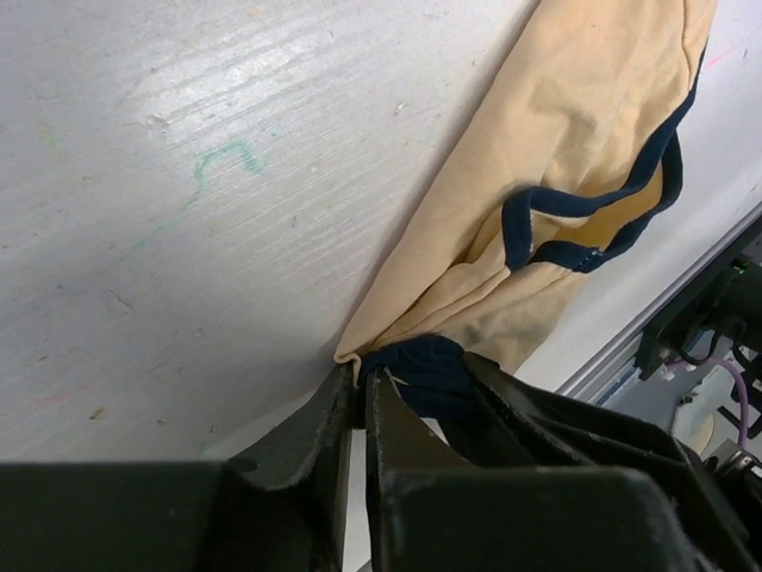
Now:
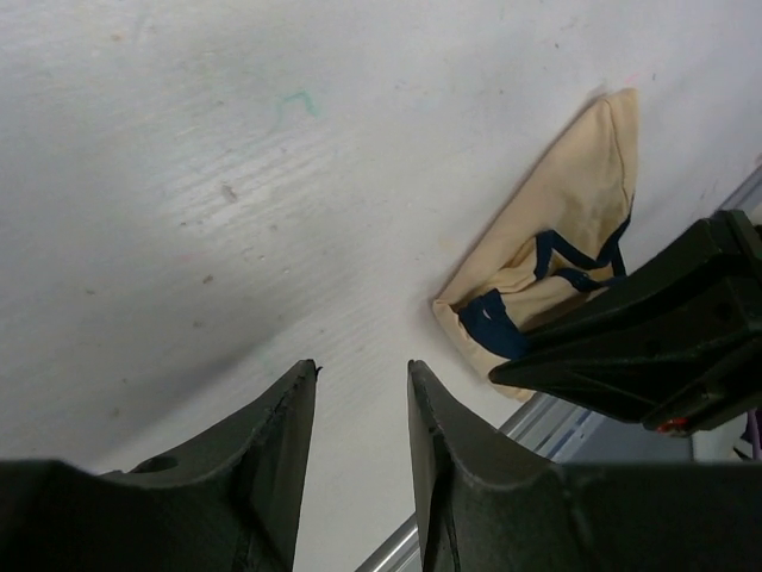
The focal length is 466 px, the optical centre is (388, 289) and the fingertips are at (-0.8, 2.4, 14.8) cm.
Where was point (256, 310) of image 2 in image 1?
[174, 432]
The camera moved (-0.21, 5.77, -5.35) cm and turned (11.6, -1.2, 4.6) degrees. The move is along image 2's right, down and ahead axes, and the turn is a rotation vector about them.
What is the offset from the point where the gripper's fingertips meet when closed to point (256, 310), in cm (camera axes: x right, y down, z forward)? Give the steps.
In image 1: (174, 432)
Lens distortion: small
Without the rotation = (174, 432) rotated by (-11.6, 1.2, -4.6) degrees = (184, 560)
Disparity in y = 560 − 310 = 250 px
Pixels from centre = 560 − 289 = 271 px
Depth = (focal length × move down − pixels from centre × move ahead) / disparity = (466 × 5.77 − 271 × (-5.35)) / 250 = (2688.82 − (-1449.85)) / 250 = 4138.67 / 250 = 16.6 cm
Right of the camera = (x − centre x) × depth / focal length = (256 − 388) × 16.6 / 466 = -4.7 cm
Down from the camera = (y − centre y) × depth / focal length = (310 − 289) × 16.6 / 466 = 0.7 cm
Offset = (right, down, depth) − fingertips = (-4.7, 0.7, 16.6) − (-0.8, 2.4, 14.8) = (-3.9, -1.7, 1.8) cm
Would closing now pinch that exact spot? no
